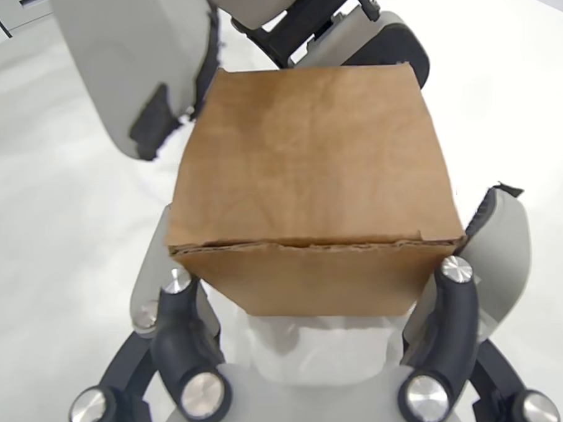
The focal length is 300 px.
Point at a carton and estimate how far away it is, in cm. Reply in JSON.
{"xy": [312, 156], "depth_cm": 9.0}
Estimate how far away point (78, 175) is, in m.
0.21
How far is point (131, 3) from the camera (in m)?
0.04
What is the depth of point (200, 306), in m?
0.08
